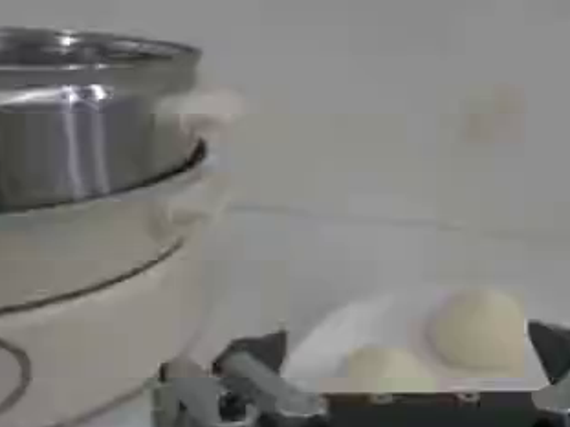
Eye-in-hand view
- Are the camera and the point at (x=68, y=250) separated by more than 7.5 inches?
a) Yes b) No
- a) Yes
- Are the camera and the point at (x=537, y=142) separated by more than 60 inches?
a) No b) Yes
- a) No
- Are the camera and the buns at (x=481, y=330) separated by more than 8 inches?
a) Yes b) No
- a) Yes
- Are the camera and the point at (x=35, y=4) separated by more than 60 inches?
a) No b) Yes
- a) No
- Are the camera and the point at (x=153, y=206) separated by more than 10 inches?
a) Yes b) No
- a) Yes
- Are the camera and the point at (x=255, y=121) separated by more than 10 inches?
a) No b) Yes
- b) Yes
